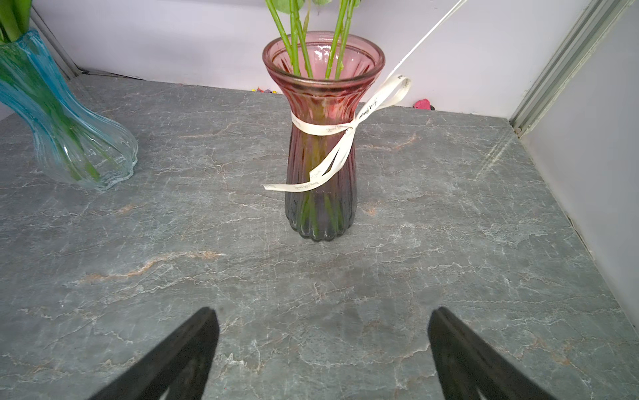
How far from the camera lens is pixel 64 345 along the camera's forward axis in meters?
0.24

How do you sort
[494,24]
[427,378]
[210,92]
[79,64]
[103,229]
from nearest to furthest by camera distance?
[427,378], [103,229], [494,24], [210,92], [79,64]

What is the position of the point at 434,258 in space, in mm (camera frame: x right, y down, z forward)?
(156, 82, 309)

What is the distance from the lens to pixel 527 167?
1.384 feet

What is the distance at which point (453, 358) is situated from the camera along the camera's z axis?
8.0 centimetres

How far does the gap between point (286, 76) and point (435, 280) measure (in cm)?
28.3

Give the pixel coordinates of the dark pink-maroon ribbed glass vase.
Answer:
[319,208]

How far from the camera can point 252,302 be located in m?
0.27

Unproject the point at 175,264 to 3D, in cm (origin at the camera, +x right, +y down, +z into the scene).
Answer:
(-19.3, 8.6, 29.5)

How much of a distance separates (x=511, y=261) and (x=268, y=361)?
336 mm

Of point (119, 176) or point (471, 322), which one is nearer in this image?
point (471, 322)

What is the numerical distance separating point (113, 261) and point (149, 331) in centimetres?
11.3

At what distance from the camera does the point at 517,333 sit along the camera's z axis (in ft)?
0.84

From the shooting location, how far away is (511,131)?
1.620 feet

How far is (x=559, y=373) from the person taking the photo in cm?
23.5

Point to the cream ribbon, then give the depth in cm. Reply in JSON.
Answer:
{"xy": [328, 129], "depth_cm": 19.9}

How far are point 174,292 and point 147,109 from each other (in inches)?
17.28

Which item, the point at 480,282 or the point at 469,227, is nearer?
the point at 480,282

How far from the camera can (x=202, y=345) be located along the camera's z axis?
8.6 centimetres
